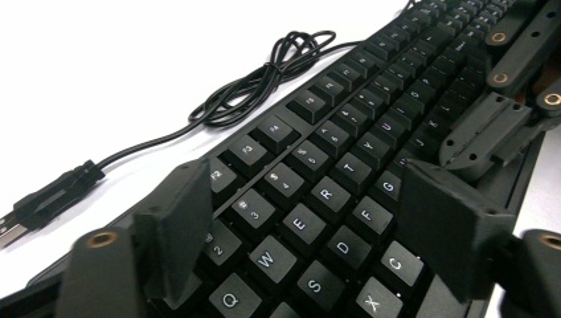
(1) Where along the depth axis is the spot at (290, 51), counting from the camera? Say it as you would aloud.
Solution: Nine inches.
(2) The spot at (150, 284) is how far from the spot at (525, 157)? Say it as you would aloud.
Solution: Eight inches.
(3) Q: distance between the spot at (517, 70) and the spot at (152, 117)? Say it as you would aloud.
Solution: Seven inches.
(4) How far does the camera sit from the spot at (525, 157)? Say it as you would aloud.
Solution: Six inches.
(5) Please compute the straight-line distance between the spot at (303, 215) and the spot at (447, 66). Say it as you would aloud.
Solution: Six inches.
